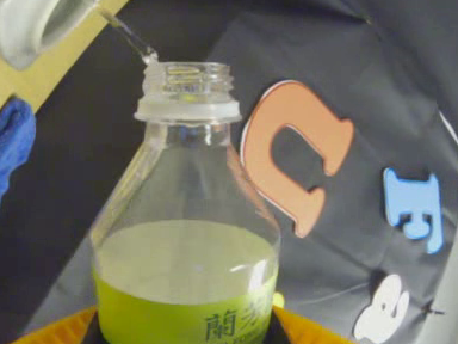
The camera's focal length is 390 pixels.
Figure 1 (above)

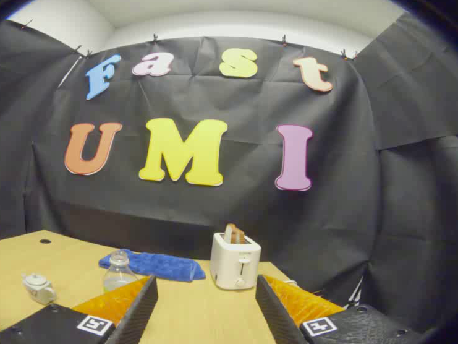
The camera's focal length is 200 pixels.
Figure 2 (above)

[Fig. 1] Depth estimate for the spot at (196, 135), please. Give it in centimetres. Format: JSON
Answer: {"answer_cm": 11.3}
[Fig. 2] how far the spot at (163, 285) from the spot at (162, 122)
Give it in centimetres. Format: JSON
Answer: {"answer_cm": 75.4}
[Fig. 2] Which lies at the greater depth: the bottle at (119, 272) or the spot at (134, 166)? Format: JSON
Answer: {"answer": "spot at (134, 166)"}
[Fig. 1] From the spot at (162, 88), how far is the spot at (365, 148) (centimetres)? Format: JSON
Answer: {"answer_cm": 102.1}
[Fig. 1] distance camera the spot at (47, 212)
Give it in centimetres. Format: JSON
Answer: {"answer_cm": 58.9}
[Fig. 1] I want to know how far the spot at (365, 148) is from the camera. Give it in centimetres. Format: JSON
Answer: {"answer_cm": 104.5}
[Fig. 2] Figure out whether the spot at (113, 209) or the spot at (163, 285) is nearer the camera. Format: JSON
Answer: {"answer": "spot at (163, 285)"}
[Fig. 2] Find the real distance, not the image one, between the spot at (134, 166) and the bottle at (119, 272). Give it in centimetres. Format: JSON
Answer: {"answer_cm": 66.7}
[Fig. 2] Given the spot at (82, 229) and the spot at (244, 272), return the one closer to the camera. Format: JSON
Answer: {"answer": "spot at (244, 272)"}
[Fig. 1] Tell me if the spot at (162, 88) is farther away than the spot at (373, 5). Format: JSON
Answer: {"answer": false}
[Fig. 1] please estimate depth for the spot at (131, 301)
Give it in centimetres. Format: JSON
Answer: {"answer_cm": 10.3}
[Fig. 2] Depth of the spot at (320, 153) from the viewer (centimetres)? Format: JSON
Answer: {"answer_cm": 77.5}
